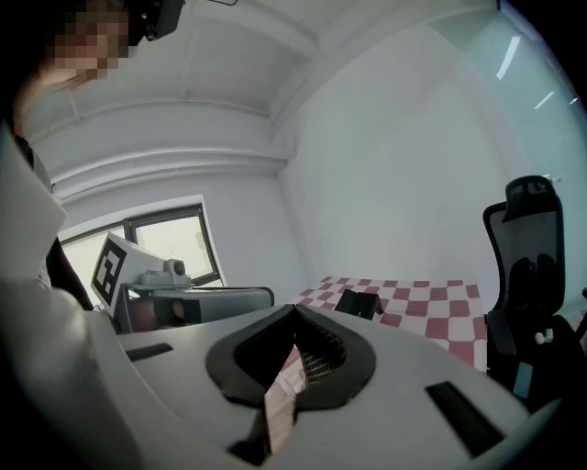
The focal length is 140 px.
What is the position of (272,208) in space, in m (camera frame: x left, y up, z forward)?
(0.301, 0.345, 1.812)

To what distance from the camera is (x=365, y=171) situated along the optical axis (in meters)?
1.042

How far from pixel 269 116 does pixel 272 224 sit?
1.879 m

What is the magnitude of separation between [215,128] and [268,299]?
2.142m

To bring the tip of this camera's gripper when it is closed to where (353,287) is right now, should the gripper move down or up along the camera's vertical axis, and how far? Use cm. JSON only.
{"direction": "down", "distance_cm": 21.8}

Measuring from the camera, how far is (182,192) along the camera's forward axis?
117.0 cm

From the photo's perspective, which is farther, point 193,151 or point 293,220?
point 293,220

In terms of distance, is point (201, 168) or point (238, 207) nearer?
point (201, 168)

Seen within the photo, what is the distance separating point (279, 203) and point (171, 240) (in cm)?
144.0

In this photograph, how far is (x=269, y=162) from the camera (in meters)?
1.604

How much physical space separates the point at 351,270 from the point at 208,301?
4.769ft

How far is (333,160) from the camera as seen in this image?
4.047ft

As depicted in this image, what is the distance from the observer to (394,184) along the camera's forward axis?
89.9 cm

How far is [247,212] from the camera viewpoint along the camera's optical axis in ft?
5.206

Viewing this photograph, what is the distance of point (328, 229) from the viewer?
1.467m

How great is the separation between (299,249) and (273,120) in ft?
6.781

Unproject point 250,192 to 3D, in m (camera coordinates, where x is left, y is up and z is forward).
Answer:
(0.561, 0.534, 1.660)

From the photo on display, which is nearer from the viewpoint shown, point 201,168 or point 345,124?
point 345,124

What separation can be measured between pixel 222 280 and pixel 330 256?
4.190 feet

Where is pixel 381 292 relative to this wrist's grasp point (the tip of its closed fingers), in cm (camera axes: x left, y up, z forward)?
(-37.9, -19.8, 41.7)

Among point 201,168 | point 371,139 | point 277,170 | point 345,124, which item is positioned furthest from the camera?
point 277,170

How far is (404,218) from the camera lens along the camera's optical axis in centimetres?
90.3

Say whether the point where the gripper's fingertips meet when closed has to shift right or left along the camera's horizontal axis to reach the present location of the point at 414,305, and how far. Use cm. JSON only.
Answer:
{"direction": "right", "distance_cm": 41.6}

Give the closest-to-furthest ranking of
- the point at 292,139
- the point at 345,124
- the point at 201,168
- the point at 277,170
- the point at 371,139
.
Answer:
1. the point at 371,139
2. the point at 345,124
3. the point at 201,168
4. the point at 292,139
5. the point at 277,170

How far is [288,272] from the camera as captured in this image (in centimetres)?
177.5

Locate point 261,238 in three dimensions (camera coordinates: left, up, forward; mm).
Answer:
(405, -42, 1642)

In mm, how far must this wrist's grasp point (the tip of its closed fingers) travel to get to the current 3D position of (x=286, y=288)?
1730
